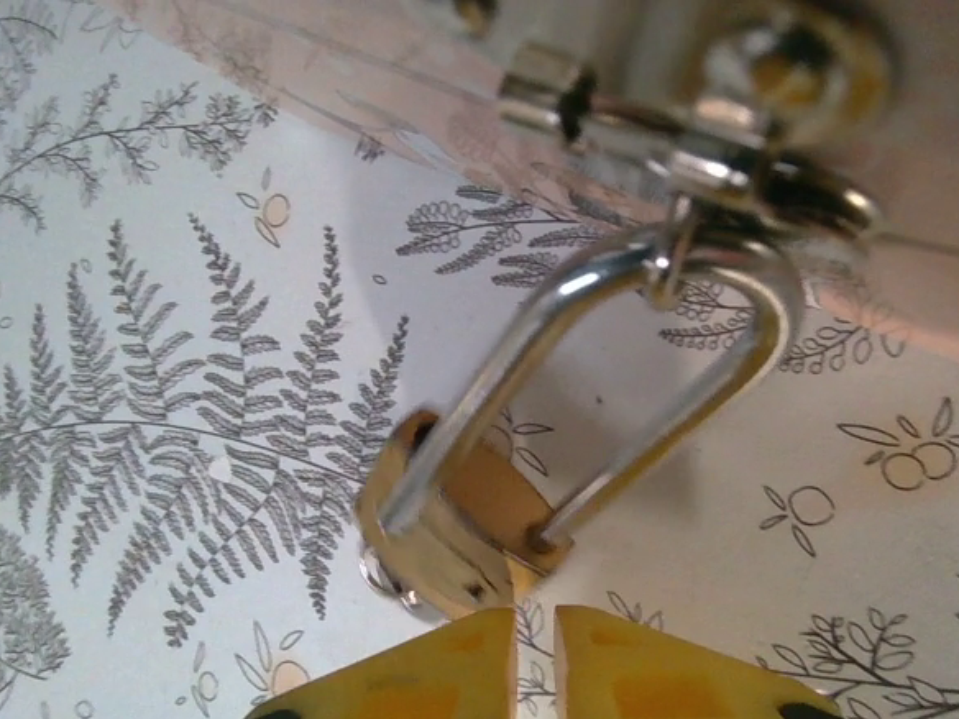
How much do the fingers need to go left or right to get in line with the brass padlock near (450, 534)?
13 mm to the left
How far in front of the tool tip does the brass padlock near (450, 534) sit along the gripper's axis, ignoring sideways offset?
9 mm
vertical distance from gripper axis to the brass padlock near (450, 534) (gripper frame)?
12 mm up
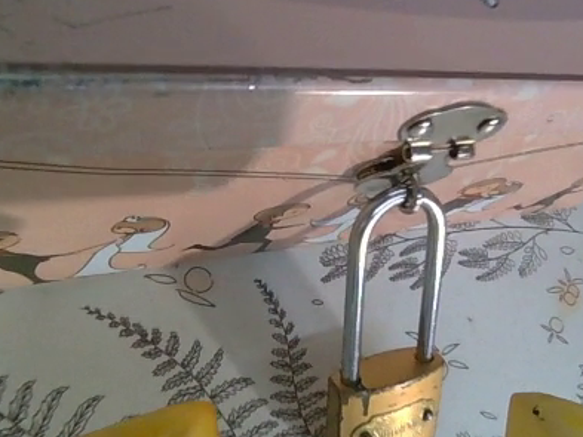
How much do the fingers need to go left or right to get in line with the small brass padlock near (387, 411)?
7 mm to the right
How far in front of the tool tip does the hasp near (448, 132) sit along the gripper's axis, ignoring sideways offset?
35 mm
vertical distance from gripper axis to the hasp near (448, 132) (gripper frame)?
39 mm up
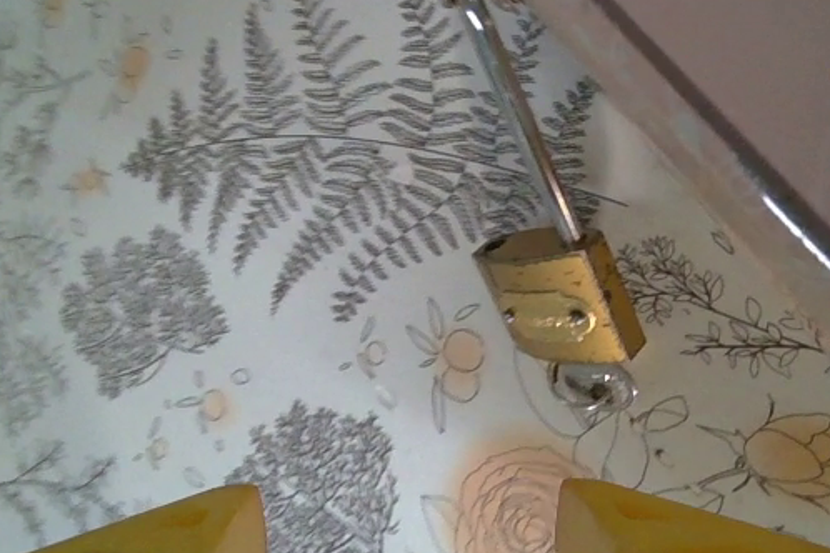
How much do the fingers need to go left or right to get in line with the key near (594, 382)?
40 mm to the right
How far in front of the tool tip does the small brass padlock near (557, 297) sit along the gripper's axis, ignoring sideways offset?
41 mm
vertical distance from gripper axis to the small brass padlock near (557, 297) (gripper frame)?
14 mm up
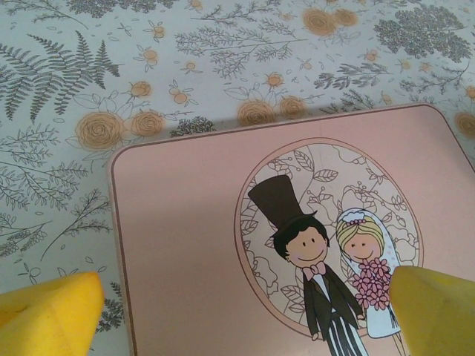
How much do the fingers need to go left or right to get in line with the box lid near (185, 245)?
30 mm to the left
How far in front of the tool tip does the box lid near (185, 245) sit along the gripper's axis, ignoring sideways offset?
52 mm
